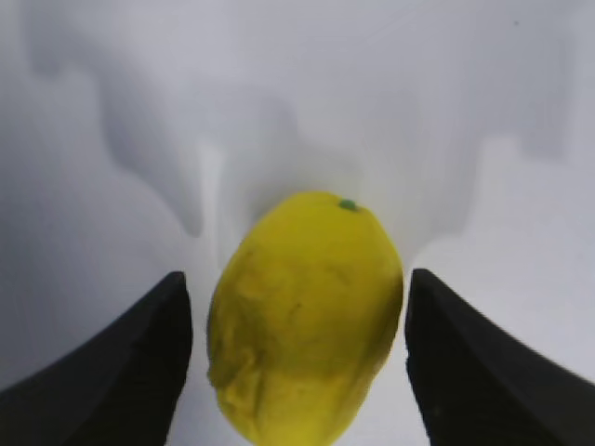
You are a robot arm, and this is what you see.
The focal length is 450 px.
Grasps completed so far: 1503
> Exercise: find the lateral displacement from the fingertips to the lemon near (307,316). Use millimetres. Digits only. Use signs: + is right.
2
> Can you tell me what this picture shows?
A yellow, lemon-like object sits on a pale surface between two dark, blurry gripper fingers.
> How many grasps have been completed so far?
1503 grasps
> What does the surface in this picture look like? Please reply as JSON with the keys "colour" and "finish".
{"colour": "pale grey-white", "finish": "smooth, with soft shadows or reflections"}
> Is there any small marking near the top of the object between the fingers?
Yes, there is a small dark green spot near its top.
